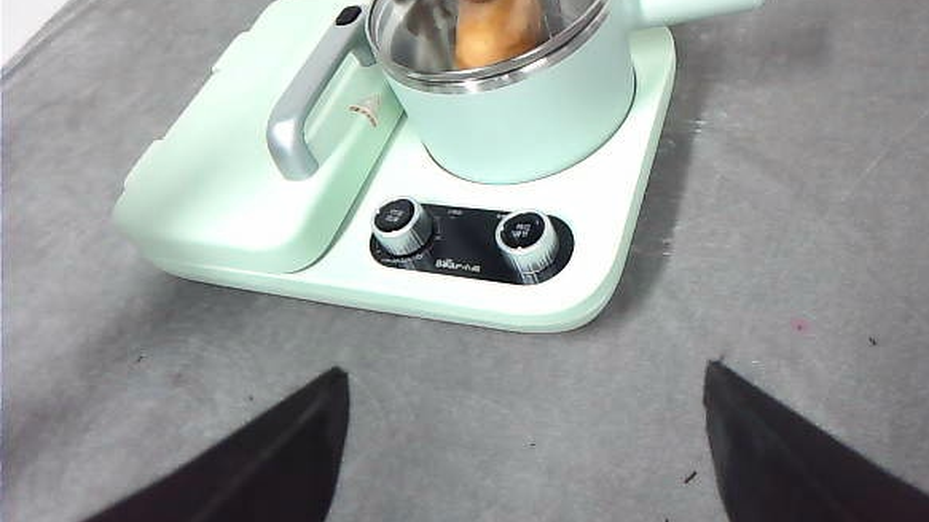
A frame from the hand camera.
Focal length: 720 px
What's the distance between the gripper's fingertips and the knob at pixel x=402, y=226, in m? -> 0.318
